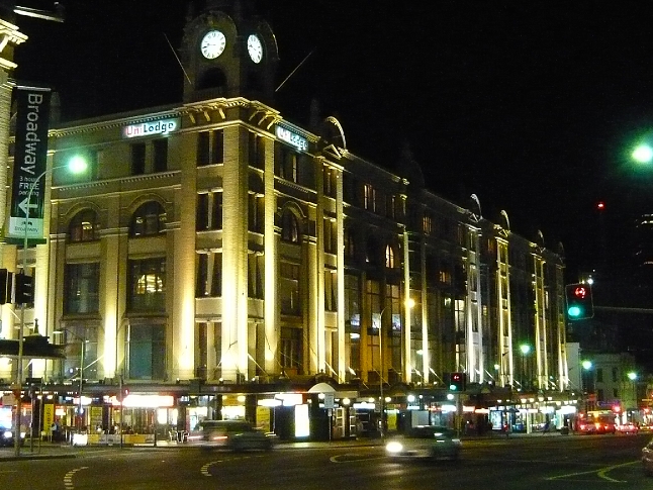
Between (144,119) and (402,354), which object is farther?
(402,354)

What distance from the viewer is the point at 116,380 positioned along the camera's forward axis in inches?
2375

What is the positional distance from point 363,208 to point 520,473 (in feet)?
146

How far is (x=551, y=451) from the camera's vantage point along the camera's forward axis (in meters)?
48.6

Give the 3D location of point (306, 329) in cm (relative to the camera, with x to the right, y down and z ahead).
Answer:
(-129, 555, 6499)

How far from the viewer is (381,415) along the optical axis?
209 feet

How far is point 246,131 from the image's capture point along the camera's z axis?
196ft

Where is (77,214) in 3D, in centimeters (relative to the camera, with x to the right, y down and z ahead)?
(-1620, -197, 6439)

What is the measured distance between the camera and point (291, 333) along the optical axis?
64.1 metres

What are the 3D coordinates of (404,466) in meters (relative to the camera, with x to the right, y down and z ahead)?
(2.63, 7.44, 33.50)

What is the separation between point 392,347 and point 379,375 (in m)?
3.85

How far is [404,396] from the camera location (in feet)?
246

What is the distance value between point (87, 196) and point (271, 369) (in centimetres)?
1639

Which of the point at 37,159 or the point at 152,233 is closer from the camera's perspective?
the point at 37,159

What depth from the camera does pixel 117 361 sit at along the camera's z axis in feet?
201

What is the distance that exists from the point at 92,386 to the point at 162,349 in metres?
4.96

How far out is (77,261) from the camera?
209 feet

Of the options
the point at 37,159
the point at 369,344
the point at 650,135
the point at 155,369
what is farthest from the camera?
the point at 369,344

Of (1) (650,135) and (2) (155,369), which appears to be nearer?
(1) (650,135)

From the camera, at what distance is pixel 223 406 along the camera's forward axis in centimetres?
5785

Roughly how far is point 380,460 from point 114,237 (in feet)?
99.3

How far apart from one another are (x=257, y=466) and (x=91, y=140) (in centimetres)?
3573

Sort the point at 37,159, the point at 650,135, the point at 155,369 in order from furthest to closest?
1. the point at 155,369
2. the point at 37,159
3. the point at 650,135
